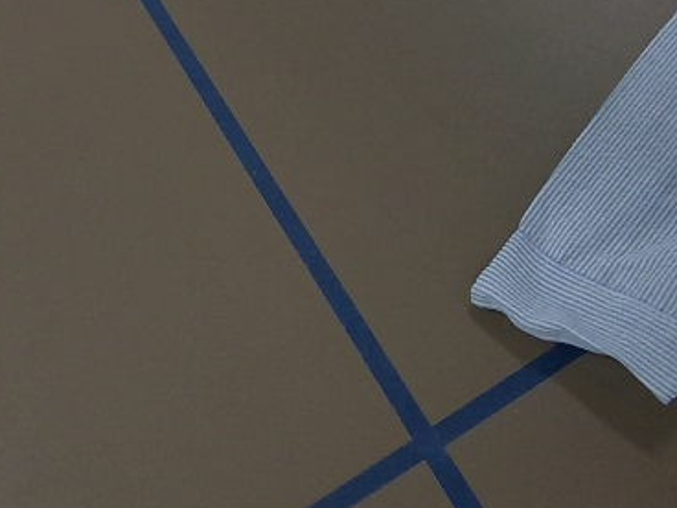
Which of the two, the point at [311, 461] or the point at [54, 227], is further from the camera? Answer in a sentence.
The point at [54, 227] is further away.

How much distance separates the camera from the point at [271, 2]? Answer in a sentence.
It's about 44.4 cm away.

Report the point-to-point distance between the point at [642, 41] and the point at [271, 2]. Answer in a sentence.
It's about 19.1 cm.

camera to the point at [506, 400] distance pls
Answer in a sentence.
It's roughly 34.0 cm from the lens.

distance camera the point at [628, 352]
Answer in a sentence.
The camera is 33.5 cm from the point at [628, 352].

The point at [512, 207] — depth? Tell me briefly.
About 37.9 cm.

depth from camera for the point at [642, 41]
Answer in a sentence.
It's 41.6 cm away.

